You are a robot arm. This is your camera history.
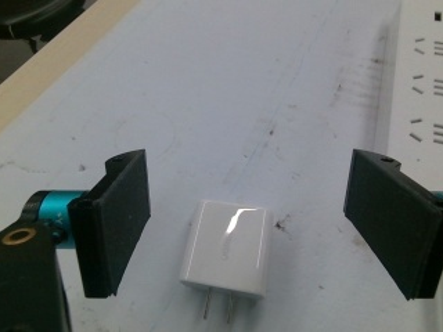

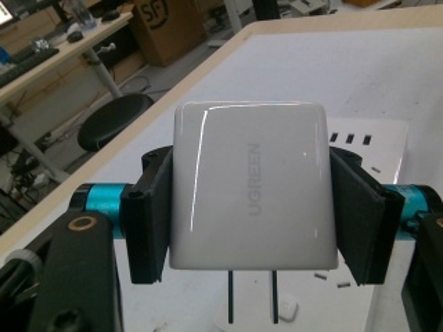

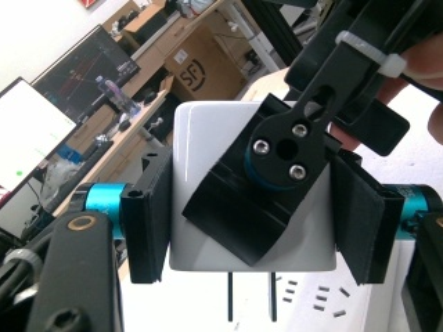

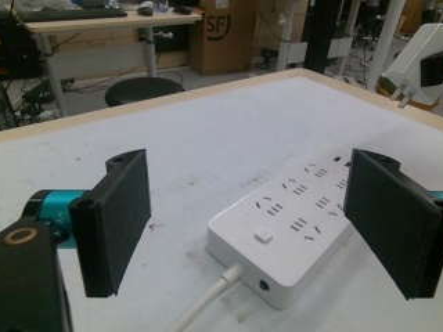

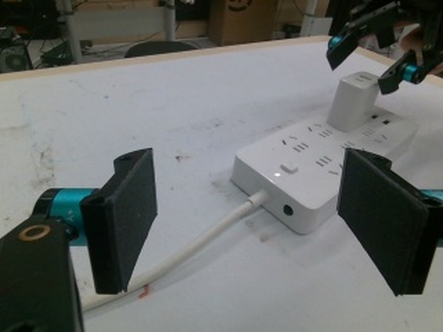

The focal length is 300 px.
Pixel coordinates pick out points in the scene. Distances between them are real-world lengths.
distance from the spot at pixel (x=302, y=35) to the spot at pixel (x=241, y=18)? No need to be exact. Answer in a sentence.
The estimated distance from the spot at pixel (x=241, y=18) to the spot at pixel (x=302, y=35) is 23 inches.

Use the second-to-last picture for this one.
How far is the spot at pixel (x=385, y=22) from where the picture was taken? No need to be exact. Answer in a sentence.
The spot at pixel (x=385, y=22) appears at a camera distance of 78 inches.

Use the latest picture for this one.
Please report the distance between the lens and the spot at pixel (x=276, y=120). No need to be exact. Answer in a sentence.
The image puts the spot at pixel (x=276, y=120) at a depth of 15 inches.

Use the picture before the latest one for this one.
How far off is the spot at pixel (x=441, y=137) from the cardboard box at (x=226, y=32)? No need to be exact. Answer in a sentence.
Taking depth into account, the cardboard box at (x=226, y=32) and the spot at pixel (x=441, y=137) are 95 inches apart.

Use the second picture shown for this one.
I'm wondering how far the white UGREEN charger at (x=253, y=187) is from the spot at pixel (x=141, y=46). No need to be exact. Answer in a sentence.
The 3D distance between the spot at pixel (x=141, y=46) and the white UGREEN charger at (x=253, y=187) comes to 111 inches.

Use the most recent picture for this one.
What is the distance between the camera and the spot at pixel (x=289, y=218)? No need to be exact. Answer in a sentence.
The spot at pixel (x=289, y=218) has a depth from the camera of 9 inches.

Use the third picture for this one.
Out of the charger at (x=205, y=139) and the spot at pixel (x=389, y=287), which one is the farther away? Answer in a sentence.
As for the charger at (x=205, y=139) and the spot at pixel (x=389, y=287), the farther away is the spot at pixel (x=389, y=287).

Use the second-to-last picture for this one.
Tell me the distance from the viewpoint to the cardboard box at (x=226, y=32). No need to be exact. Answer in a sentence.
The cardboard box at (x=226, y=32) lies at roughly 102 inches from the camera.

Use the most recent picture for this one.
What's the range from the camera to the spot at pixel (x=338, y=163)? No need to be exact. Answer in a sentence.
The distance from the camera to the spot at pixel (x=338, y=163) is 10 inches.

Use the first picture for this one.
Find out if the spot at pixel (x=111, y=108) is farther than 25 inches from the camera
No.

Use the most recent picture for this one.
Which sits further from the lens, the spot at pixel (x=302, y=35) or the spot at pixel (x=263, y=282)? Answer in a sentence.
Looking at the spot at pixel (x=263, y=282) and the spot at pixel (x=302, y=35), the one further back is the spot at pixel (x=302, y=35).

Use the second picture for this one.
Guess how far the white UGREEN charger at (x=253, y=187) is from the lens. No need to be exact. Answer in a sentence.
The estimated depth of the white UGREEN charger at (x=253, y=187) from the camera is 3 inches.

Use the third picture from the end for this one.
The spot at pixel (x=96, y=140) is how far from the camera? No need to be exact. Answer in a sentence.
The camera depth at the spot at pixel (x=96, y=140) is 66 inches.

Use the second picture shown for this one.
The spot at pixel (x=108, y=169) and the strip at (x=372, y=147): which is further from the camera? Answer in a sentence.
Of the spot at pixel (x=108, y=169) and the strip at (x=372, y=147), the one sitting further away is the spot at pixel (x=108, y=169).

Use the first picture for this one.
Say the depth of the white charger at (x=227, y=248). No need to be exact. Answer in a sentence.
As far as I can tell, the white charger at (x=227, y=248) is 7 inches from the camera.

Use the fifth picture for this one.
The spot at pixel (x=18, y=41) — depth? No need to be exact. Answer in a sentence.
As far as I can tell, the spot at pixel (x=18, y=41) is 56 inches from the camera.

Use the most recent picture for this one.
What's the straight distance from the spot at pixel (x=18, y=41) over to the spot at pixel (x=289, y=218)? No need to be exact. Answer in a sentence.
Between the spot at pixel (x=18, y=41) and the spot at pixel (x=289, y=218), the distance is 66 inches.

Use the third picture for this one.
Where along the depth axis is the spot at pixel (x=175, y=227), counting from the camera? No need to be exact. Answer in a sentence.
The spot at pixel (x=175, y=227) sits 3 inches from the camera.

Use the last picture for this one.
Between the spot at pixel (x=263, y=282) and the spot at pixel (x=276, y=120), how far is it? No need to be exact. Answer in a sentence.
The straight-line distance between the spot at pixel (x=276, y=120) and the spot at pixel (x=263, y=282) is 9 inches.

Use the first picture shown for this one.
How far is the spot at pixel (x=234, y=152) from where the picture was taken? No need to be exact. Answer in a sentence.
As far as I can tell, the spot at pixel (x=234, y=152) is 9 inches from the camera.

